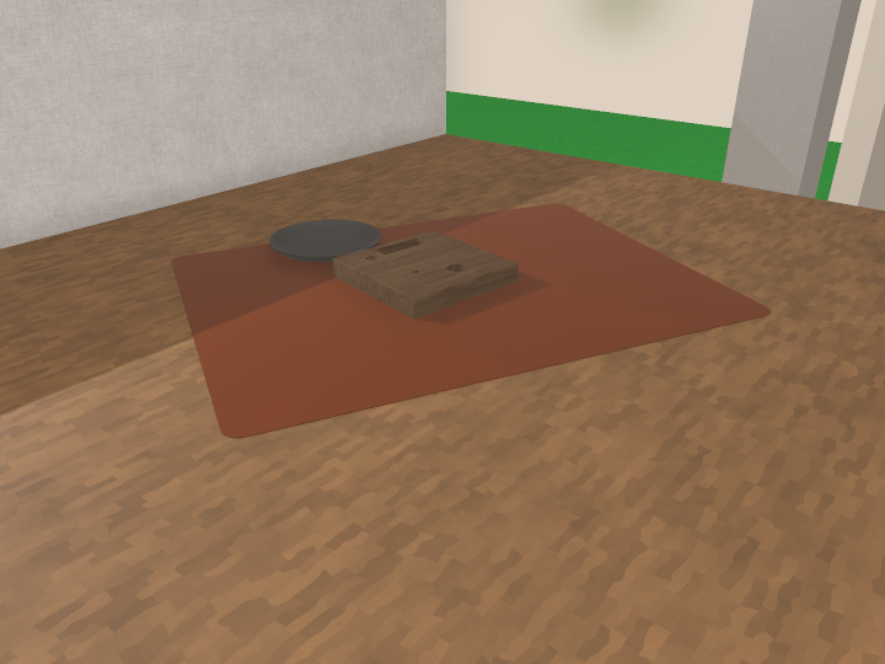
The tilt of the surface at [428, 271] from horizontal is 0°.
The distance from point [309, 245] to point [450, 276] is 24.1 centimetres.
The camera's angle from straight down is 63°.
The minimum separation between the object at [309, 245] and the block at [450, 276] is 1.4 centimetres.
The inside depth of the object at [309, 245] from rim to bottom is 1.3 centimetres.
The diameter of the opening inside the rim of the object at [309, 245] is 14.1 centimetres.
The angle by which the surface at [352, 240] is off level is 1°.
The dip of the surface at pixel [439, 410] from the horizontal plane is 0°.
